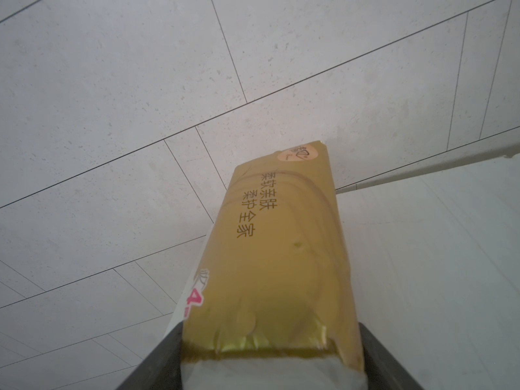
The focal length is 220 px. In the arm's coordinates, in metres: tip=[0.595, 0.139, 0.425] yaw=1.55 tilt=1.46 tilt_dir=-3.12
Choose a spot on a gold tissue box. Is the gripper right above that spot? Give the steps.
Gold tissue box: at (283, 257)
Going straight down, the gripper lands at: (269, 331)
Gap right in the picture ≈ 0.016 m
Gap up in the picture ≈ 0.014 m
Picture right, in the arm's axes = (cos(yaw), sin(yaw)) = (cos(1.55), sin(1.55)) = (0.021, 1.000)
Picture up, in the arm's axes = (-sin(yaw), cos(yaw)) = (-1.000, 0.021)
Move = gap right × picture right + gap up × picture up = 0.016 × (0.021, 1.000) + 0.014 × (-1.000, 0.021) = (-0.014, 0.016) m
New position = tip + move = (0.595, 0.139) + (-0.014, 0.016) = (0.581, 0.155) m
Distance to move = √((-0.014)² + 0.016²) = 0.021 m
Lined up (within 0.02 m)? 0.021 ≥ 0.02, so no
